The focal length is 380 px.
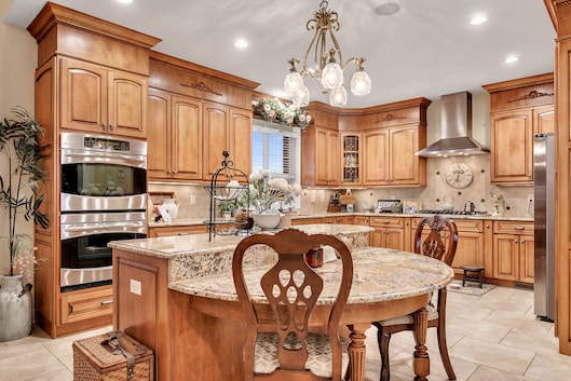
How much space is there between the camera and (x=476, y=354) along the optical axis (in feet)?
9.66

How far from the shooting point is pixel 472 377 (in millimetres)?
2563

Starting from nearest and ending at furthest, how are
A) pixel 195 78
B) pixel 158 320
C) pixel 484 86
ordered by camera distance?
pixel 158 320, pixel 195 78, pixel 484 86

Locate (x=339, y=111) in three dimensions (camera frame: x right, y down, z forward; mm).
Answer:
(963, -1412, 6828)

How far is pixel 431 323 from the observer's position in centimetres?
243

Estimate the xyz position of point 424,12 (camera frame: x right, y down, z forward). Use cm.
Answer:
(119, -153, 330)

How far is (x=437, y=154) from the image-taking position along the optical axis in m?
5.97

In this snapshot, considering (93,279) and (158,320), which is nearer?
(158,320)

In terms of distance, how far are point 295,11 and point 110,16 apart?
1.62m

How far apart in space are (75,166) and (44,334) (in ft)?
4.94

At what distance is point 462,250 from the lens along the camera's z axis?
542cm

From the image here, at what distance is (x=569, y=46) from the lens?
2981mm

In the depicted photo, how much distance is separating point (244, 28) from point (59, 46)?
162 cm

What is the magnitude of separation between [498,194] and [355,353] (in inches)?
198

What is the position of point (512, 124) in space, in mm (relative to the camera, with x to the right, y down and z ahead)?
(3142, -912, 5352)

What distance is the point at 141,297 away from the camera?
6.52 ft

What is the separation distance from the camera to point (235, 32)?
3.67m

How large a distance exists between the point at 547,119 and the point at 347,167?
3.02 meters

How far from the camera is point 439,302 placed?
2.51m

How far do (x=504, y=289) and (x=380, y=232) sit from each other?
1875mm

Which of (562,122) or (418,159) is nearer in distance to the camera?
(562,122)

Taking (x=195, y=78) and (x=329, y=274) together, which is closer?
(x=329, y=274)

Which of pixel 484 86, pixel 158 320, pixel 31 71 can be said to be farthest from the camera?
pixel 484 86
